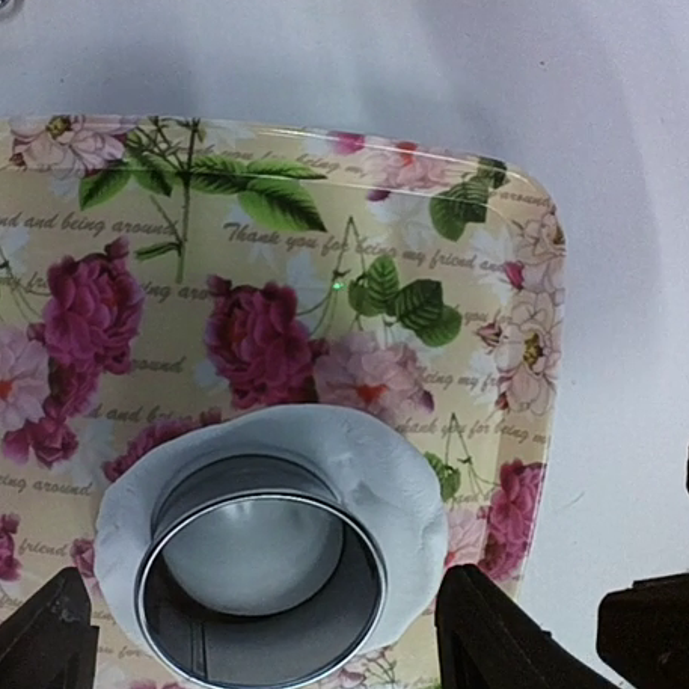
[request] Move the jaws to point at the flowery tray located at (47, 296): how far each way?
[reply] left 6.2 centimeters, up 4.0 centimeters
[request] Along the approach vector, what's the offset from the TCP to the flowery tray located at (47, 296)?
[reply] 6.2 centimeters
